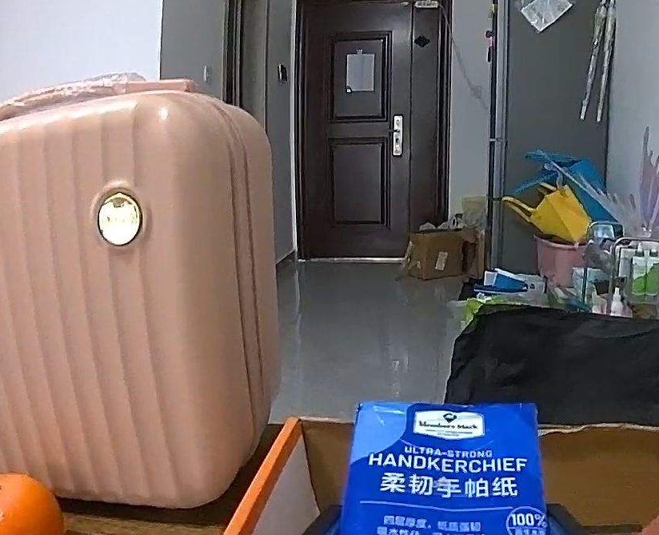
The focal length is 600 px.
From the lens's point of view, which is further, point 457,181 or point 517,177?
point 457,181

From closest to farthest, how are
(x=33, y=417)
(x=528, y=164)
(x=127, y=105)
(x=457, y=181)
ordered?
(x=127, y=105), (x=33, y=417), (x=528, y=164), (x=457, y=181)

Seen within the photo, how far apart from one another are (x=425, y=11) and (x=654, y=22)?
102.25 inches

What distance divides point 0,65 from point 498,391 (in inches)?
109.38

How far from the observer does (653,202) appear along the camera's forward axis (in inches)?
76.42

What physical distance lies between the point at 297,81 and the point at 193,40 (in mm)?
1835

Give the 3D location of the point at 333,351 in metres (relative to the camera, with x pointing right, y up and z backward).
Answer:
(0.019, -0.399, -2.852)

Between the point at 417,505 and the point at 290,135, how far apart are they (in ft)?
14.981

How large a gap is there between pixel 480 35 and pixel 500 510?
4.553 meters

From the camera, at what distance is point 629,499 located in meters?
0.272

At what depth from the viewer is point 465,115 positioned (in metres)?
4.347

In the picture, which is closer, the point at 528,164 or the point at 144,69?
the point at 144,69

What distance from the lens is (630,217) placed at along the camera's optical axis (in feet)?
7.179

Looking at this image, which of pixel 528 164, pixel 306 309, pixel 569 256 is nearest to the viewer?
pixel 569 256

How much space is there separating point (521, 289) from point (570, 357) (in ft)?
5.456

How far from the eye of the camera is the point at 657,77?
1916 millimetres

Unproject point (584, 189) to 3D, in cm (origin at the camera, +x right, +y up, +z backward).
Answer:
(90.8, 31.0, -203.3)

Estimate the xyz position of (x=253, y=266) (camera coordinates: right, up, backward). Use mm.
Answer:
(-45, 1, -353)

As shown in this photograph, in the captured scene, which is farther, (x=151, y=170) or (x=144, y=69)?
(x=144, y=69)

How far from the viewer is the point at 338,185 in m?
4.635

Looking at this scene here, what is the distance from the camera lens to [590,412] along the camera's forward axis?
3.249 feet

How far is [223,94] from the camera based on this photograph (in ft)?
10.720

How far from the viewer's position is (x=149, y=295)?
11.28 inches
